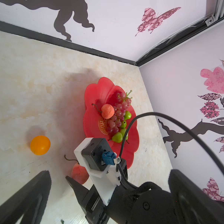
Question: Identify whether the gold emblem at 102,126 is left or right of the gripper in the image.
Answer: I'm going with left.

Question: Along the gripper's forward direction, how far do the fingertips have left to the gold emblem at 102,126? No need to be exact.
Answer: 10 in.

